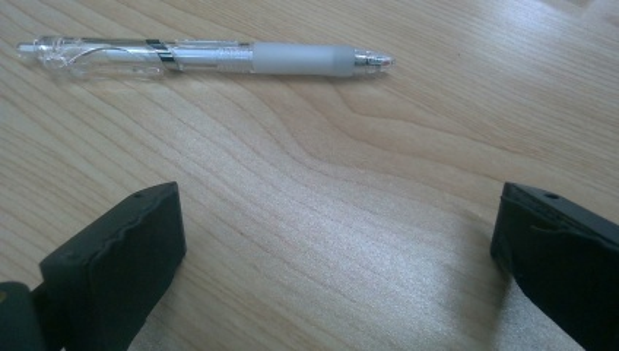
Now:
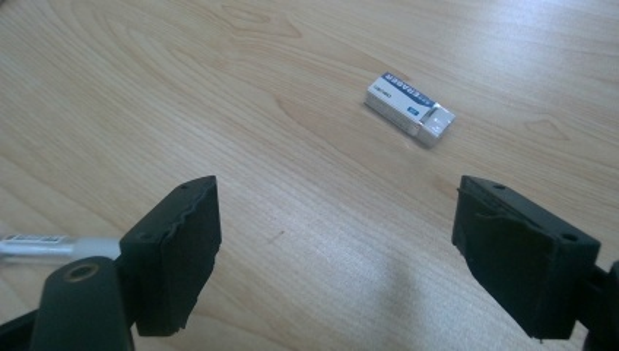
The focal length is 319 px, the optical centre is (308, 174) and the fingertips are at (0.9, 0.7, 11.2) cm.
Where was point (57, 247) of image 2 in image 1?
[235, 49]
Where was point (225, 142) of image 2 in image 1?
out of view
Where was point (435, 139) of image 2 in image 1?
out of view
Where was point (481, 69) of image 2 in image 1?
out of view
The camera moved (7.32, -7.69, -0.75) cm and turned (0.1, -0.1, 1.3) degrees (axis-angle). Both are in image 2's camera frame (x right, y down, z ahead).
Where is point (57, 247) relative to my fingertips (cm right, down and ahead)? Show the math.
In image 1: (235, 49)
Lens distortion: small
Corrected for the turn = (235, 49) rotated by (-0.1, 0.1, -1.3) degrees = (233, 51)
Parallax in y = 51 - 247 = -196 px
Pixels from centre = 51 - 174 = -123 px
Depth = (focal length × move down - pixels from centre × move ahead) / parallax = (319 × (-7.69) - (-123) × (-0.75)) / (-196) = (-2453.11 - 92.25) / (-196) = -2545.36 / (-196) = 13.0 cm
Right of the camera ≈ -10.4 cm
Down from the camera ≈ 3.0 cm
Offset = (right, down, depth) - fingertips = (-10.4, 3.0, 13.0) - (0.9, 0.7, 11.2) = (-11.3, 2.3, 1.8) cm
Between the fingers? no
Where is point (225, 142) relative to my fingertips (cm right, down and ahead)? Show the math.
In image 1: out of view, so can't triangulate
Depth ≈ 16.3 cm
Right of the camera = (x - centre x) × depth / focal length = (225 - 308) × 16.3 / 319 = -4.2 cm
Down from the camera = (y - centre y) × depth / focal length = (142 - 174) × 16.3 / 319 = -1.6 cm
Offset = (right, down, depth) - fingertips = (-4.2, -1.6, 16.3) - (0.9, 0.7, 11.2) = (-5.1, -2.3, 5.1) cm
Between the fingers? no
